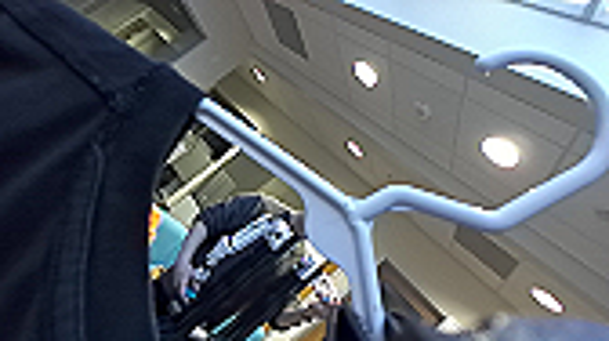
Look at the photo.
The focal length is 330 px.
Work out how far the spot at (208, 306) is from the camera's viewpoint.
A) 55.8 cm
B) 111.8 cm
B
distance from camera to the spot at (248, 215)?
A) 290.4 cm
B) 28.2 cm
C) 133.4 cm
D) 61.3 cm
C
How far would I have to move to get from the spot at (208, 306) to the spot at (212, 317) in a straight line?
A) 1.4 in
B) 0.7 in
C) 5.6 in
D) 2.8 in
D
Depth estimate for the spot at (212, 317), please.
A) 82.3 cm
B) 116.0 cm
B
